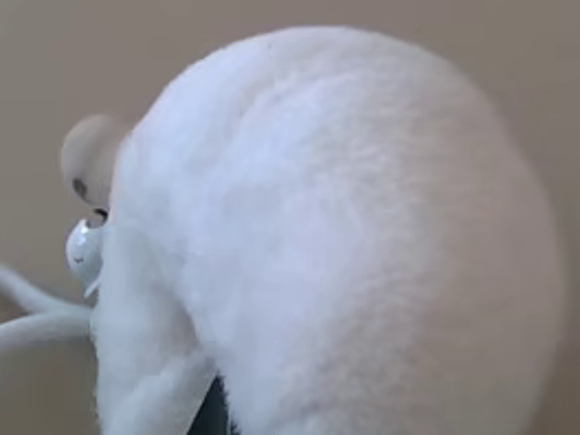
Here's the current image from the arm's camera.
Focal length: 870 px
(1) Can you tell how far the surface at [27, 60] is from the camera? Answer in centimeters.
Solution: The camera is 18.8 centimeters from the surface at [27, 60].
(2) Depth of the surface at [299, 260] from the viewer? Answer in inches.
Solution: I'd estimate 3.7 inches.
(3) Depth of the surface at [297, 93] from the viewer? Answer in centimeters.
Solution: I'd estimate 10.7 centimeters.
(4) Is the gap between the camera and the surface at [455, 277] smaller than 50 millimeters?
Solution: no
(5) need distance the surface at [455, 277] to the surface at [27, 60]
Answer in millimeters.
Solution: I'd say 128 millimeters.
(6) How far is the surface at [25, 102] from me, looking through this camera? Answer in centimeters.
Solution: About 18.3 centimeters.
